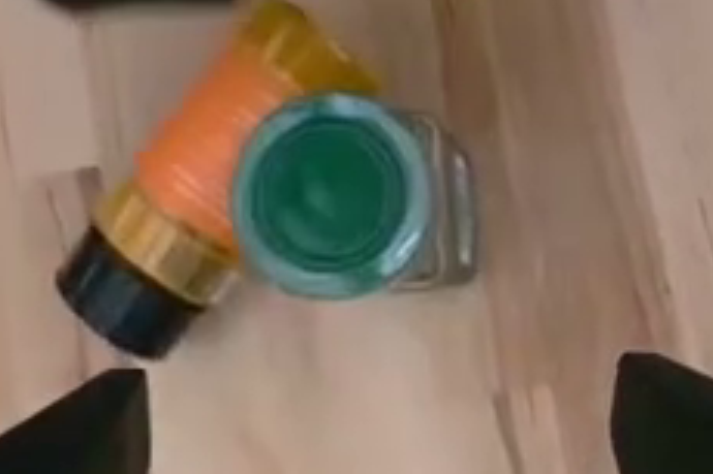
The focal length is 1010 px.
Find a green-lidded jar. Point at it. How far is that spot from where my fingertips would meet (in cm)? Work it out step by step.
Where the fingertips would meet: at (383, 419), depth ~ 11.0 cm
Green-lidded jar: at (354, 168), depth ~ 21.3 cm
Ahead = object depth - fingertip depth = 21.3 - 11.0 = 10.3 cm
Right of the fingertips ~ 0.4 cm
Down from the fingertips ~ -3.5 cm
Straight-line distance = sqrt(ahead**2 + right**2 + down**2) = sqrt(10.3**2 + 0.4**2 + (-3.5)**2) = 10.9 cm
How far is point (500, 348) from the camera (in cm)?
30.7
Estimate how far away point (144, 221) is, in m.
0.290
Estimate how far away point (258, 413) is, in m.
0.327
